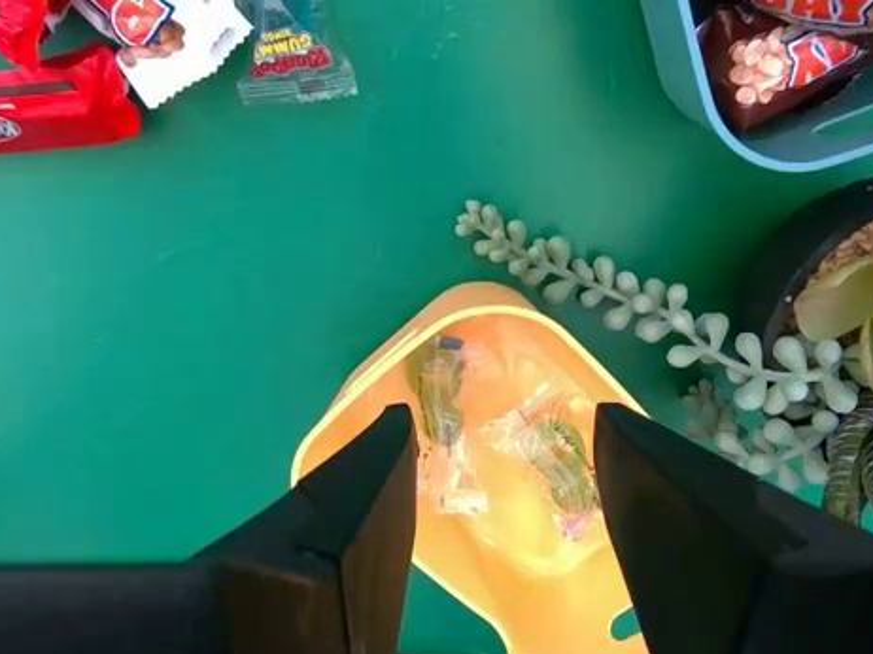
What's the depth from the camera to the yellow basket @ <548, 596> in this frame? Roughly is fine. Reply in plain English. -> About 255 mm.
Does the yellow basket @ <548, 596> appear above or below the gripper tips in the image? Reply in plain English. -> In the image, the yellow basket @ <548, 596> is below the gripper tips.
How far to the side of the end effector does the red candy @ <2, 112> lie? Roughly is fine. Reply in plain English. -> I'd say 147 mm left.
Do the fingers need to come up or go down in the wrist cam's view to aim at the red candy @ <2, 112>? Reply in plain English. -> Up.
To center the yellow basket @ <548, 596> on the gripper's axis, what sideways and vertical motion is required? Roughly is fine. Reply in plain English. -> It's 33 mm right and 135 mm down.
